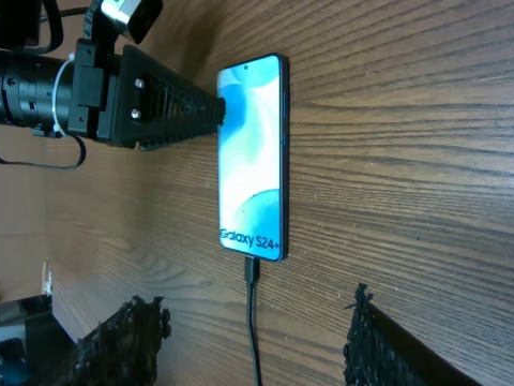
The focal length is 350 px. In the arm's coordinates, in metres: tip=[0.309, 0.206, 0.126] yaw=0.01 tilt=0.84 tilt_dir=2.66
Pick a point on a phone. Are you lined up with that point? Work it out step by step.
Phone: at (253, 80)
Spot straight below the gripper: (433, 244)
Offset right in the image: about -0.135 m
Offset up in the image: about 0.110 m
Image right, in the arm's axes = (cos(yaw), sin(yaw)) = (cos(0.01), sin(0.01)) = (1.000, 0.010)
Image up, in the arm's axes = (-sin(yaw), cos(yaw)) = (-0.010, 1.000)
Move = offset right * image right + offset up * image up = -0.135 * (1.000, 0.010) + 0.110 * (-0.010, 1.000) = (-0.136, 0.109) m
Target = tip + move = (0.309, 0.206) + (-0.136, 0.109) = (0.173, 0.315) m
Distance to move = sqrt((-0.136)^2 + 0.109^2) = 0.174 m
Lined up (within 0.02 m)? 0.174 >= 0.02, so no
